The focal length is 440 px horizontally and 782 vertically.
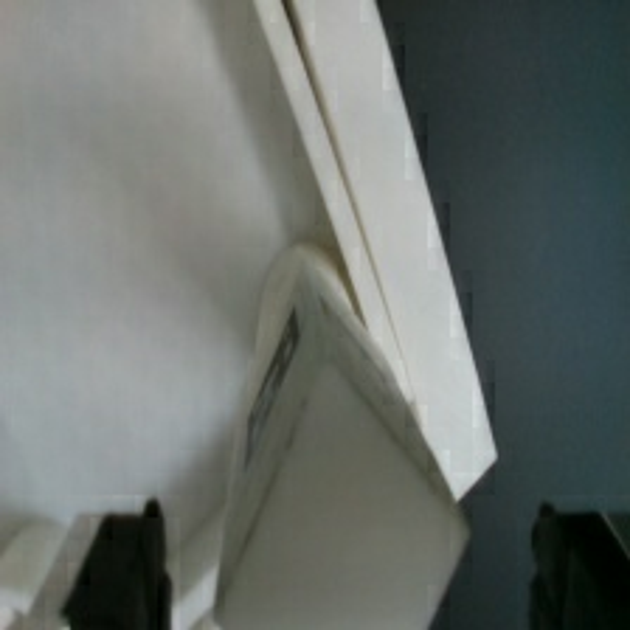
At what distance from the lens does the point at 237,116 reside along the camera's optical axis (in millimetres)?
152

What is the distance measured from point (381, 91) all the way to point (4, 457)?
150mm

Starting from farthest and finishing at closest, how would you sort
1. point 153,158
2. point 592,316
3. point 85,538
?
point 592,316 → point 153,158 → point 85,538

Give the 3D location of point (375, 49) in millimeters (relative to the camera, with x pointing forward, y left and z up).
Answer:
(127, -16, 42)

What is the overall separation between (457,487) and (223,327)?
87 mm

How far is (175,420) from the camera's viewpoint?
0.536 feet

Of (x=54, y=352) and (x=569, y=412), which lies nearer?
(x=54, y=352)

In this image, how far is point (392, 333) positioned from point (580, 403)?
9.5 centimetres

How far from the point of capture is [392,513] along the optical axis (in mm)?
76

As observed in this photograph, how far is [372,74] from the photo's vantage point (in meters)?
0.13

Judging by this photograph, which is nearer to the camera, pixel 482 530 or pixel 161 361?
pixel 161 361

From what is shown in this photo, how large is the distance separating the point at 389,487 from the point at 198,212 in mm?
103

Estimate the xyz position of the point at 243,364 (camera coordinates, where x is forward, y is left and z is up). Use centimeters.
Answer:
(16.3, 2.8, -1.1)

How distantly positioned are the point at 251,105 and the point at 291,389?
0.303 feet

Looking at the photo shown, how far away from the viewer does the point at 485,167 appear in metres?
0.17

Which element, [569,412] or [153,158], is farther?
[569,412]

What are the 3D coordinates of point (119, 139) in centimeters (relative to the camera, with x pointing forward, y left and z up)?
(14.9, 6.7, 3.2)

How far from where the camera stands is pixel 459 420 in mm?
146

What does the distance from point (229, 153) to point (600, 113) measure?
137 mm

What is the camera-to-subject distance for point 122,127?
149 mm

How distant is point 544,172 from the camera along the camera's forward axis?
0.549ft

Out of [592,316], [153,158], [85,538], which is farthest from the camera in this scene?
[592,316]

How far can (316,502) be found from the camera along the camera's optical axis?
0.07m
